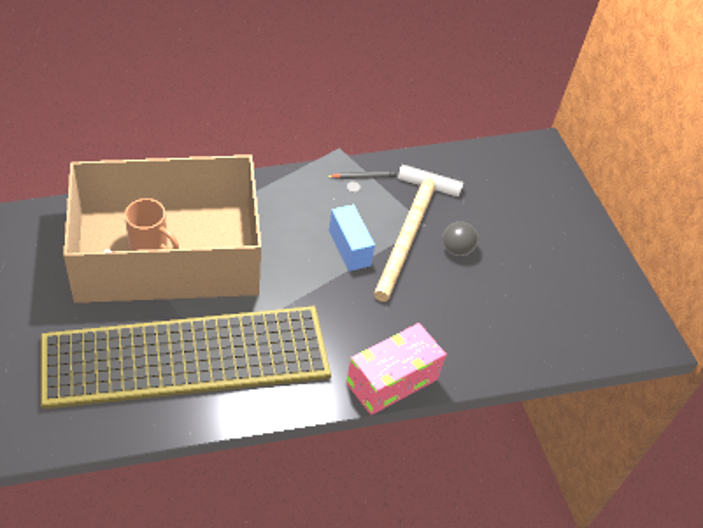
Q: Estimate how far from the lens the spot at pixel column 383, row 351 is. [metres] Number only.
A: 1.34
Q: i need the depth for the box at column 351, row 237
[metres] Number only.
A: 1.49
Q: Is the ball at column 460, row 239 nearer than 1 m to the camera or not? (yes/no)
A: No.
